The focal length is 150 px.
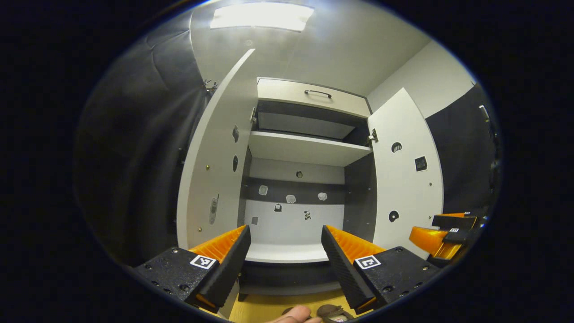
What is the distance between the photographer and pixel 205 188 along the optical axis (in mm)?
163

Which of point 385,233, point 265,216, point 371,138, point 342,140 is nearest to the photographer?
point 385,233

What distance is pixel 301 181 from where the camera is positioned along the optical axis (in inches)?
26.06

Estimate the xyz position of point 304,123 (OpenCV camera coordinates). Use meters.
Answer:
(0.080, -0.212, 0.628)

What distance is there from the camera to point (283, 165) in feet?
2.21

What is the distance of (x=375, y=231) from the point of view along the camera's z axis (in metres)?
0.37

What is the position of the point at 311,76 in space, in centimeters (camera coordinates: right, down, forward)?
(33.3, -132.2, 154.5)

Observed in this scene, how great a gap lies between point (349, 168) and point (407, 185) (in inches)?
14.47

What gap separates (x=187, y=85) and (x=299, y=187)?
3.003 ft

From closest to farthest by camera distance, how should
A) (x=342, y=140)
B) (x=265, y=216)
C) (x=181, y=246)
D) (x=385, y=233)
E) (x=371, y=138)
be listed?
(x=181, y=246) < (x=385, y=233) < (x=371, y=138) < (x=265, y=216) < (x=342, y=140)

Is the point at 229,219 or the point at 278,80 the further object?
the point at 278,80

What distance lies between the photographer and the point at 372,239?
0.38 m

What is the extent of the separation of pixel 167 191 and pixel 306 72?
1.99m

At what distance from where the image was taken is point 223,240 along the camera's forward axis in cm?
10.7

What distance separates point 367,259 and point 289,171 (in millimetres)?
609

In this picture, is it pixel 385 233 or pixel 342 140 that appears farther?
pixel 342 140

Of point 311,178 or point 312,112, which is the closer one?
point 312,112

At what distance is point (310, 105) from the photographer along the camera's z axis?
0.50 metres

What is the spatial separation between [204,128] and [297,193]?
556 millimetres

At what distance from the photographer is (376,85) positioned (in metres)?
1.41

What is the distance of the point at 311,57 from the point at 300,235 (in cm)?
195.7

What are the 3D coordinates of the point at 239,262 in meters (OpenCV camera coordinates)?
(-0.042, 0.098, 0.093)

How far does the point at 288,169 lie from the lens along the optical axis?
0.67 meters
